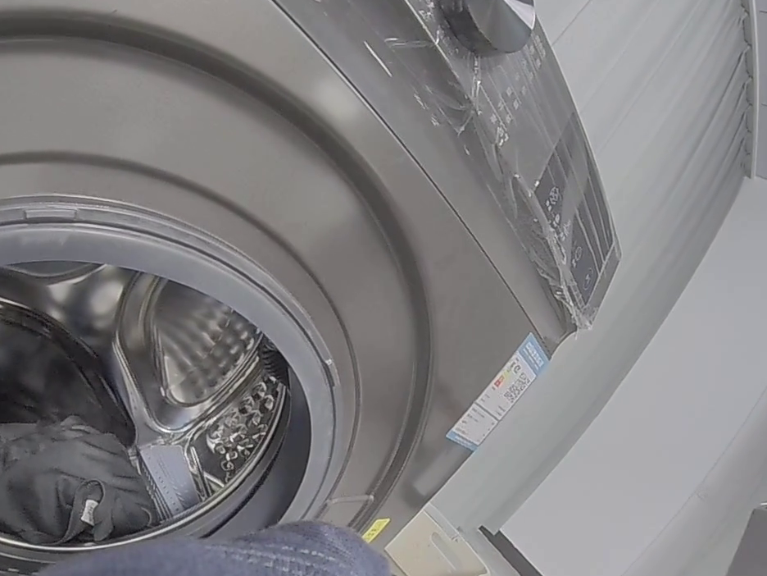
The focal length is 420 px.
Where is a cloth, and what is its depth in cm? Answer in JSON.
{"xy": [65, 481], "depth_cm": 34.9}
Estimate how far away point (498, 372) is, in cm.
33.1
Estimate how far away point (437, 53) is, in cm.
16.2
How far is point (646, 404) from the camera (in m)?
2.06
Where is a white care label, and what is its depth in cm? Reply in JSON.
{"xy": [529, 363], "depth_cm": 35.2}
